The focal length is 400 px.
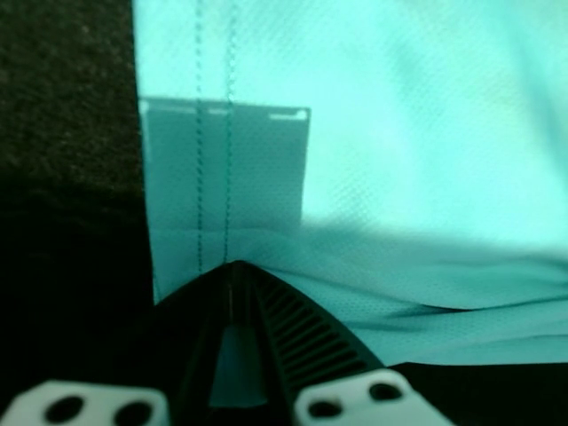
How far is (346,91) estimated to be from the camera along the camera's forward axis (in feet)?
0.37

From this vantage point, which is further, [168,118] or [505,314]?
[505,314]

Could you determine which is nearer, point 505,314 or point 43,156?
point 43,156

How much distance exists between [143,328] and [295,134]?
0.210 feet

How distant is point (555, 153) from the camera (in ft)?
0.42

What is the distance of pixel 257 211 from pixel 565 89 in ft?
0.32

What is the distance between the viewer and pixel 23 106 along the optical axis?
0.10m

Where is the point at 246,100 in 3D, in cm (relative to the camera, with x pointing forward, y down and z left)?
(10.8, -2.9, 0.8)

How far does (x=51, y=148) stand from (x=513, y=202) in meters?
0.14

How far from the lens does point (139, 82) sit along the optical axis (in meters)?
0.10

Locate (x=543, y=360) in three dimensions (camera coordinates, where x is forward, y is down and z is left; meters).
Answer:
(0.167, 0.064, -0.112)

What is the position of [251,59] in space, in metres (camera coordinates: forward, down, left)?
(0.104, -0.038, 0.006)

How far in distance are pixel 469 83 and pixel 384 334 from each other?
8.8 centimetres

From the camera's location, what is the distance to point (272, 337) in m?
0.09

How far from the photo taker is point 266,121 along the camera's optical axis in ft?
0.36

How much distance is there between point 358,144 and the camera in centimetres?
11.8

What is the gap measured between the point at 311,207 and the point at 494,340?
96 mm

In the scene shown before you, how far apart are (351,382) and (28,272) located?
0.326 ft

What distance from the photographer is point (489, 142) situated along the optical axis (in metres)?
0.12

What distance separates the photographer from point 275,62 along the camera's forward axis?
10.6 centimetres
